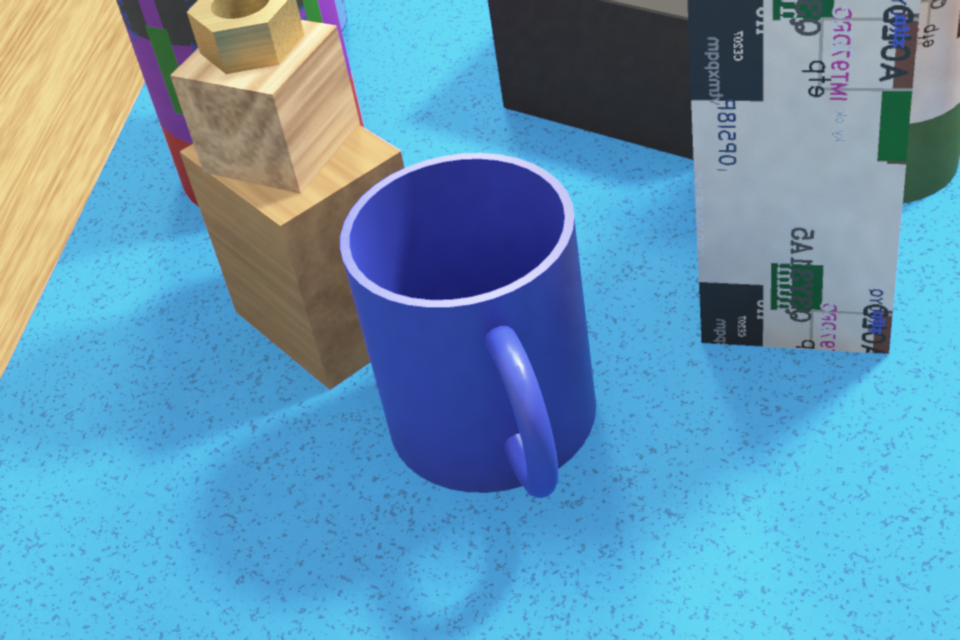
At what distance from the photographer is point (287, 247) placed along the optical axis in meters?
0.495

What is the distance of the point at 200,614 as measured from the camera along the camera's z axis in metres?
0.476

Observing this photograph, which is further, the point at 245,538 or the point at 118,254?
the point at 118,254

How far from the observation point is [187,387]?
1.826 feet

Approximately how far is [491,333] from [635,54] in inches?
7.85

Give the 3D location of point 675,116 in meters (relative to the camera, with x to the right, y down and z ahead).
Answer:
(0.083, -0.086, 0.604)

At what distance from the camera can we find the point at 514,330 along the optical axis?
1.471 ft

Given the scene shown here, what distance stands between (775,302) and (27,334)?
12.04 inches

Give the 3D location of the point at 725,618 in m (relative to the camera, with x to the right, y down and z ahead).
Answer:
(0.077, 0.094, 0.448)

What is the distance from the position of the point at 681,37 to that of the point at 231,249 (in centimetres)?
19.9

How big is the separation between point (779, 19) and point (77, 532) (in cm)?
29.9

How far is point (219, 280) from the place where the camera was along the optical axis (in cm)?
60.1

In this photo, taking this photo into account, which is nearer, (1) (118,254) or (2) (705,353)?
(2) (705,353)

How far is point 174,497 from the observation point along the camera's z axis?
51.6 cm

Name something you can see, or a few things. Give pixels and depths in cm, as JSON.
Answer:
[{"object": "cube", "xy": [271, 113], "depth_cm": 47.7}]

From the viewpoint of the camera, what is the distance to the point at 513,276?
523mm

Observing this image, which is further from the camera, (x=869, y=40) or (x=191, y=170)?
(x=191, y=170)

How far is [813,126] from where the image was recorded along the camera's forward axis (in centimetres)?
45.6
